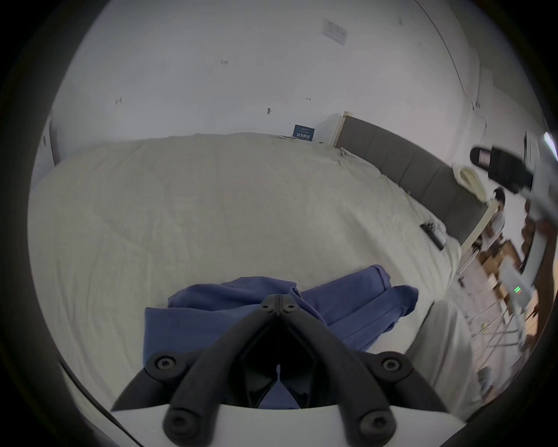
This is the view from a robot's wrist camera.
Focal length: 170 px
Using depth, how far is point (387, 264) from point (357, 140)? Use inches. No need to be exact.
About 39 in
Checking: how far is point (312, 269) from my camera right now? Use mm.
About 282 mm
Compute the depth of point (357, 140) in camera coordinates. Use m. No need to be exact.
About 0.98 m
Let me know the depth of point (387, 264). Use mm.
About 341 mm
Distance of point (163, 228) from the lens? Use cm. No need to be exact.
About 25 cm
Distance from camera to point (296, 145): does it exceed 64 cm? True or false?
True
